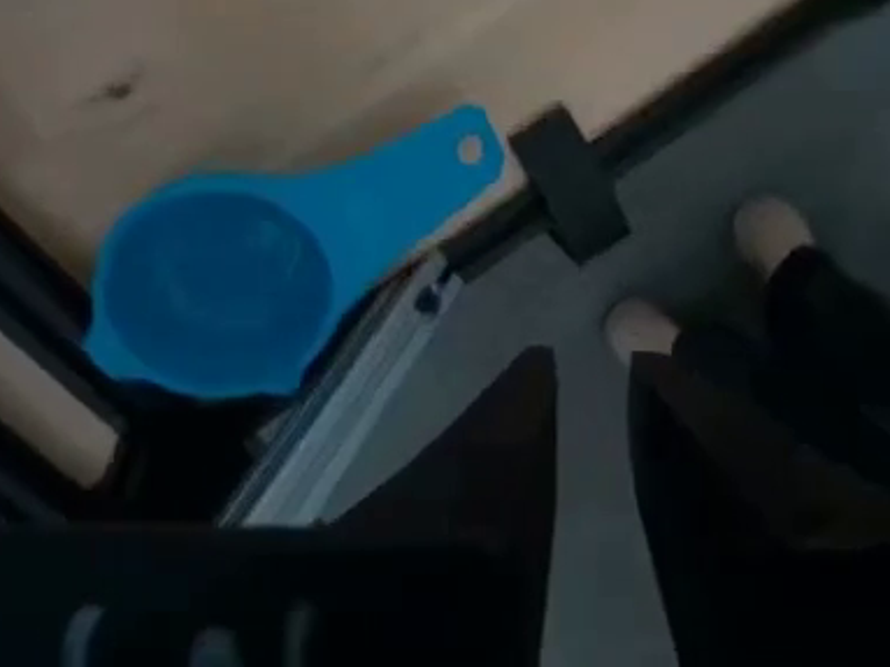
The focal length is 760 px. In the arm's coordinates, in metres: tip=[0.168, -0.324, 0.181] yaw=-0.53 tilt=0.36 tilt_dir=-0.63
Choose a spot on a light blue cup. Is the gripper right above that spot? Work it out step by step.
Light blue cup: pixel (210, 284)
Going straight down, the gripper lands at: (394, 151)
Error right in the picture: about -0.063 m
Error up in the picture: about -0.049 m
Picture right, in the arm's axes = (cos(yaw), sin(yaw)) = (cos(-0.53), sin(-0.53)) = (0.863, -0.506)
Picture up, in the arm's axes = (-sin(yaw), cos(yaw)) = (0.506, 0.863)
Move = error right * picture right + error up * picture up = -0.063 * (0.863, -0.506) + (-0.049) * (0.506, 0.863) = (-0.079, -0.010) m
New position = tip + move = (0.168, -0.324) + (-0.079, -0.010) = (0.089, -0.334) m
Distance to move = sqrt((-0.079)^2 + (-0.010)^2) = 0.080 m
Lined up (within 0.02 m)? 0.080 >= 0.02, so no
